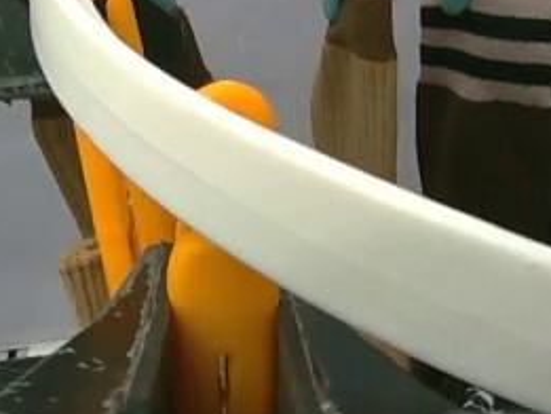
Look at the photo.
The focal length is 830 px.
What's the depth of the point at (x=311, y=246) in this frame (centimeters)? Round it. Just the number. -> 10
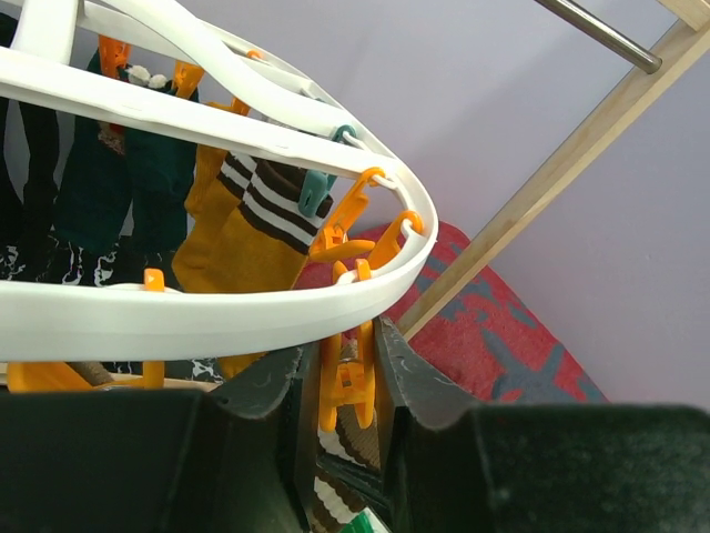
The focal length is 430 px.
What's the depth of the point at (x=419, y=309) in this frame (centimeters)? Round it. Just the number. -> 46
